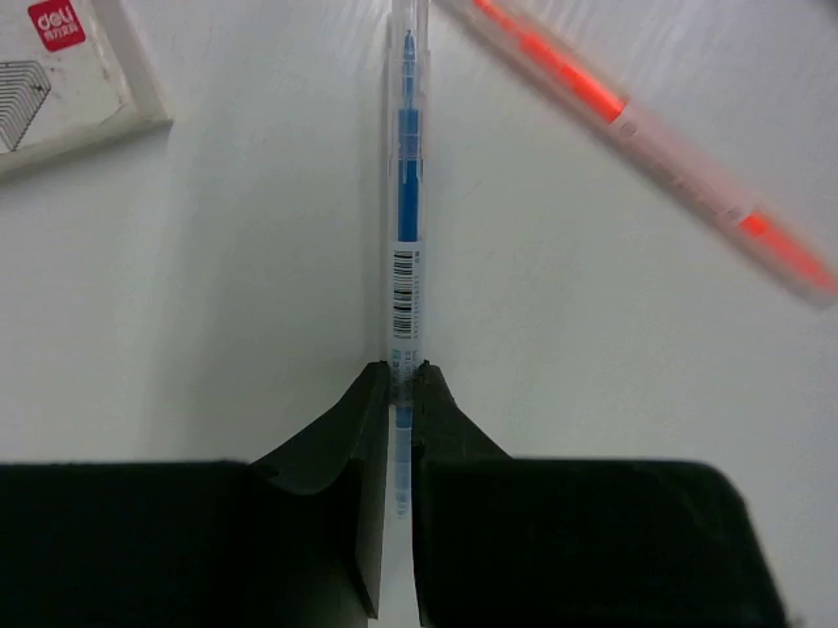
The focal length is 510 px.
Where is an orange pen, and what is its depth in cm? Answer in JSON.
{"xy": [507, 26], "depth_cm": 12.2}
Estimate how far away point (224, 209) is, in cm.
13.1
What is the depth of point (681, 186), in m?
0.142
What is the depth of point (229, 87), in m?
0.121
